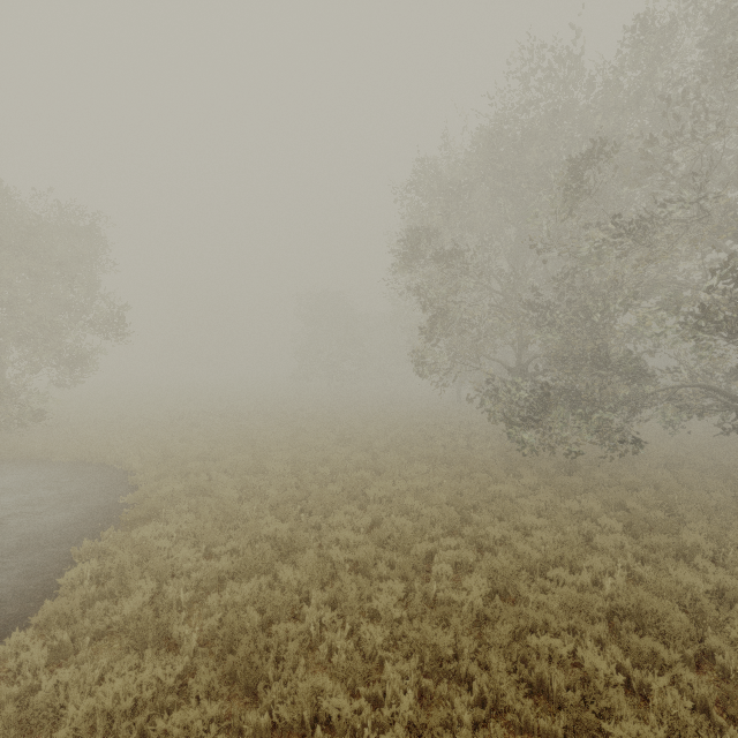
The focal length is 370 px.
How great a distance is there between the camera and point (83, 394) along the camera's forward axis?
1309 inches

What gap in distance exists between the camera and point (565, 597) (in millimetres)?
6211

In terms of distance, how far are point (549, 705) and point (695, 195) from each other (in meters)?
10.3

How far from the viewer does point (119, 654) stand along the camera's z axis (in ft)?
17.1

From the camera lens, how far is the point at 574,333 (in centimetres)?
1443

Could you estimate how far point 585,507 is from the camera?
10.7m

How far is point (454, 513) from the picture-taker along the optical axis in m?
9.61

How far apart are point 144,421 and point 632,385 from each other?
25.0 meters

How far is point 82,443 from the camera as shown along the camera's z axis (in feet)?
49.3

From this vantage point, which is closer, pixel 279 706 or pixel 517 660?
pixel 279 706

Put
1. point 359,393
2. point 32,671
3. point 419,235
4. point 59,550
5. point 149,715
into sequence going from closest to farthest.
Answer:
point 149,715
point 32,671
point 59,550
point 419,235
point 359,393

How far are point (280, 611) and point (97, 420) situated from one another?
1999 centimetres

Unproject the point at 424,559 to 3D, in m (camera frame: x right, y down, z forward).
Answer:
(1.26, 4.30, 8.30)

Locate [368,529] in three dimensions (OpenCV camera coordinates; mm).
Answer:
(-15, 4278, 9812)

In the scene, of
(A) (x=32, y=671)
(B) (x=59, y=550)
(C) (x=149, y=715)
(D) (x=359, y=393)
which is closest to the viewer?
(C) (x=149, y=715)

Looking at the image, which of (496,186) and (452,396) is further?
(452,396)

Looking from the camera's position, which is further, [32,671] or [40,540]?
[40,540]

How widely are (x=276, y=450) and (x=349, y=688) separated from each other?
1208 cm

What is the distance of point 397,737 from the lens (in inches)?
168

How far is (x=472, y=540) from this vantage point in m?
9.01

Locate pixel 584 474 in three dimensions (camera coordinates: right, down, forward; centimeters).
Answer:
(817, 401, 1402)
